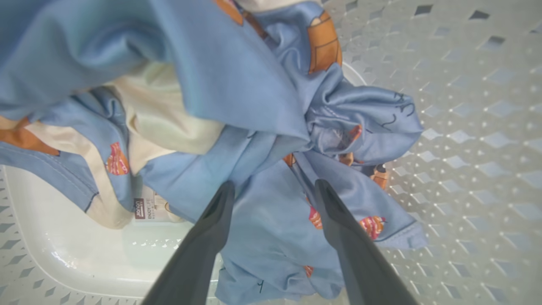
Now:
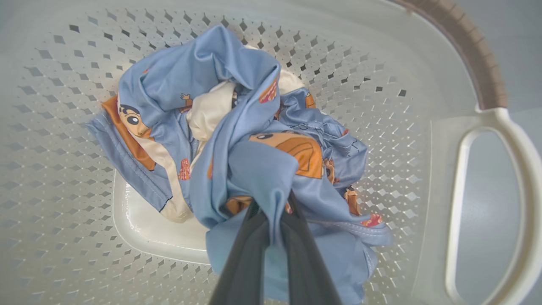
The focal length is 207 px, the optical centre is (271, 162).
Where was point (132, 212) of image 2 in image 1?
[59, 240]
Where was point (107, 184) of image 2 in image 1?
[1, 214]
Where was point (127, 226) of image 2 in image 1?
[57, 261]
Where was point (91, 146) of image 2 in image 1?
out of view
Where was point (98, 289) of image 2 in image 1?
out of view
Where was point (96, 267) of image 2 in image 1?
out of view
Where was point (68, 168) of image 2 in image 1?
out of view
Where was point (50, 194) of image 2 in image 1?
out of view
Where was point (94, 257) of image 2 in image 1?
out of view
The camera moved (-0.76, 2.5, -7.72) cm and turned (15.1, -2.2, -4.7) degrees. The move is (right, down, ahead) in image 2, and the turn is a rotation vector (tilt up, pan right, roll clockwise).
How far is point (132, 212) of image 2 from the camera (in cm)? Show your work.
Match in image 1: (59, 240)
Lens distortion: too large to triangulate
Estimated depth ≈ 19.6 cm
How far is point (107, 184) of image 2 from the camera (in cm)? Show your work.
Match in image 1: (1, 214)
Lens distortion: too large to triangulate
Estimated depth ≈ 18.0 cm
